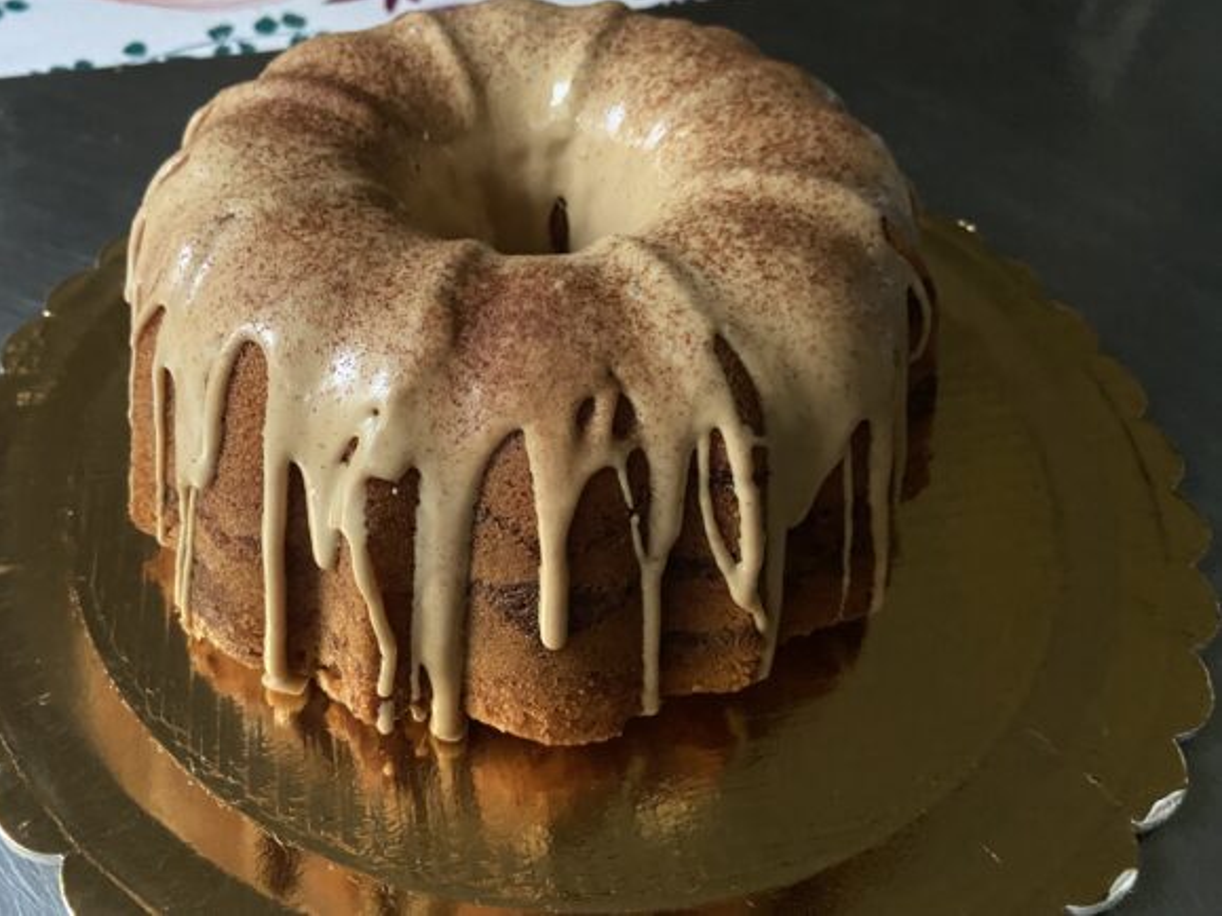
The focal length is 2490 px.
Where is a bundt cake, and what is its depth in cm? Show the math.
Position in the image: (526, 366)
Edges: (134, 404), (931, 328)
Apparent span = sqrt((931 - 134)^2 + (404 - 328)^2) = 801 px
Physical span: about 23.5 cm
Depth = focal length * physical span / apparent span = 2490 * 23.5 / 801 = 73.1 cm
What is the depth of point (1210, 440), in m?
0.835
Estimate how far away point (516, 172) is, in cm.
82.6
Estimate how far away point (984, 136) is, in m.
0.999
